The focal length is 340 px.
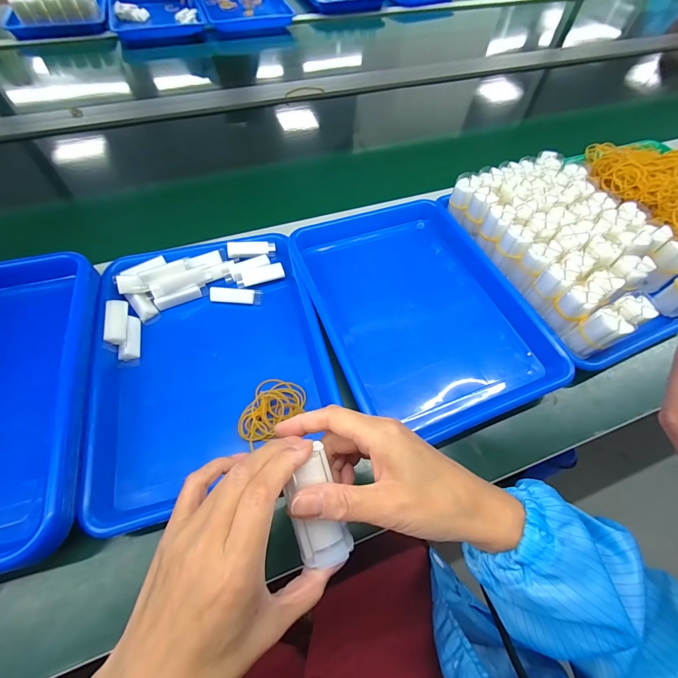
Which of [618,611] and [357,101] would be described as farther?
[357,101]

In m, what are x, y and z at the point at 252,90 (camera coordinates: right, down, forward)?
(-0.357, -1.027, 1.387)

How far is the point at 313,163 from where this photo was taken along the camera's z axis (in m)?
2.404

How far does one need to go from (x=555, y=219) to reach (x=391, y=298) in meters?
0.237

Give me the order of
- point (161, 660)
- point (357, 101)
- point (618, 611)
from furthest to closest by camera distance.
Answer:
point (357, 101) → point (618, 611) → point (161, 660)

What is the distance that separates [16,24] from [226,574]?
1.336 metres

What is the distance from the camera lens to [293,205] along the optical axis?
2441 millimetres

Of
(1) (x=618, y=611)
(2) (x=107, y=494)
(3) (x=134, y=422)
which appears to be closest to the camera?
(1) (x=618, y=611)

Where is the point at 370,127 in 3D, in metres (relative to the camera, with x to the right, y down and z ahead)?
(0.233, -1.544, 2.458)

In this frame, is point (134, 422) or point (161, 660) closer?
point (161, 660)

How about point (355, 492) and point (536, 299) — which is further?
point (536, 299)

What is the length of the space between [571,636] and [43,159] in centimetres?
151.3

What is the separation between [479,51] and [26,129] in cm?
222.4

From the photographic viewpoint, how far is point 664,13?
1565mm

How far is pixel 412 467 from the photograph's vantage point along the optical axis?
212 mm

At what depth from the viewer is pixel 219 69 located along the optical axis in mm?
1295

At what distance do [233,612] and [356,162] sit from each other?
2826mm

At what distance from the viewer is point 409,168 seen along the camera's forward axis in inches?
103.19

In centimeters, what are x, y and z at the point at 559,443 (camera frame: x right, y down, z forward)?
(23.9, 11.3, 36.4)

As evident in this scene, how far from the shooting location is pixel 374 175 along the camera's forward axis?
2638mm

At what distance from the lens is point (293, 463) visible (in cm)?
20.4

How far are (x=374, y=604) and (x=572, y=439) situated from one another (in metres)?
0.294

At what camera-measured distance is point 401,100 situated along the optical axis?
2291 mm
